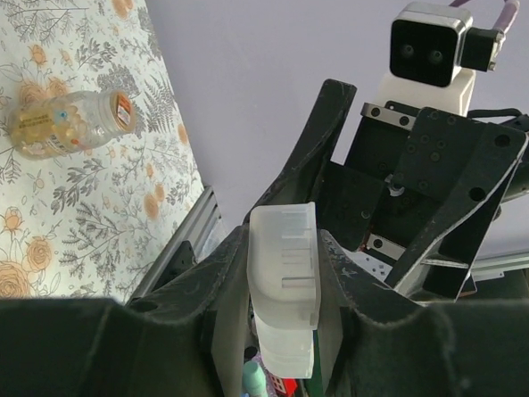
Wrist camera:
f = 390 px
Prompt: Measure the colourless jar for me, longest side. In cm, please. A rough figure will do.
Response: 10 centimetres

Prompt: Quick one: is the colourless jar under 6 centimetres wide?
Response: Yep

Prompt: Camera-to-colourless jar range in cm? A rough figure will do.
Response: 32 centimetres

